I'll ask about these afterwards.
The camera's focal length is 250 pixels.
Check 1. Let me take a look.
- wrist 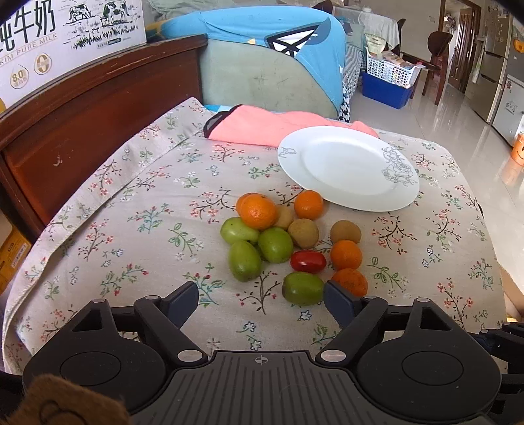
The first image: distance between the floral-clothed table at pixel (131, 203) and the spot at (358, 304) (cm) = 28
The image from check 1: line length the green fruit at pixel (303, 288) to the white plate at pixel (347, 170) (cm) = 20
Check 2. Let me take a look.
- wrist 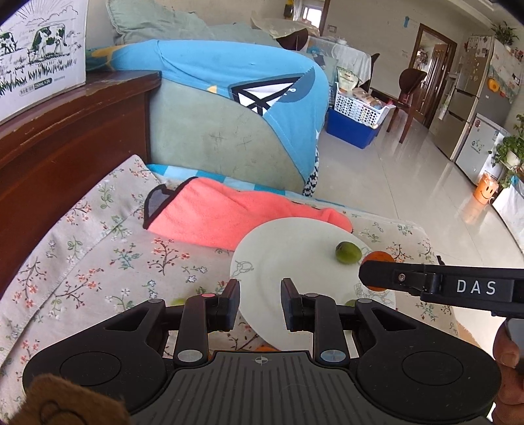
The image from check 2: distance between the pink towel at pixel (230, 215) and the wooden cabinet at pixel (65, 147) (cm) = 24
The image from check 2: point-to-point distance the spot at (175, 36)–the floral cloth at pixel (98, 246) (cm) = 70
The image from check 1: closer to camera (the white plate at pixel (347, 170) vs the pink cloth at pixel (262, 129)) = white plate
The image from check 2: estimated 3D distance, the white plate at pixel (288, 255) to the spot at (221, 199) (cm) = 12
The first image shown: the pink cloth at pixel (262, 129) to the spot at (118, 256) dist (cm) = 28
